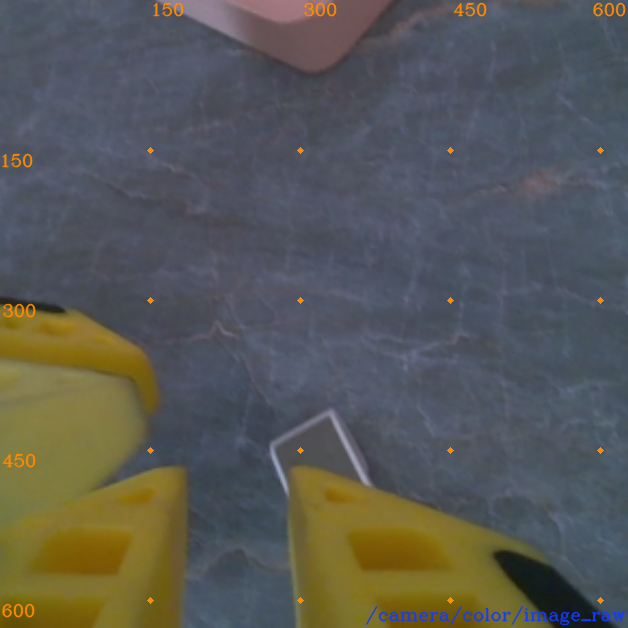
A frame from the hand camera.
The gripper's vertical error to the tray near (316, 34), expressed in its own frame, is 6.8 centimeters up.
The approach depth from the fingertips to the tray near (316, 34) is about 21.6 centimeters.
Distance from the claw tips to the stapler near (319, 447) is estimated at 12.7 centimeters.
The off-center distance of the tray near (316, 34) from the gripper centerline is 3.7 centimeters right.
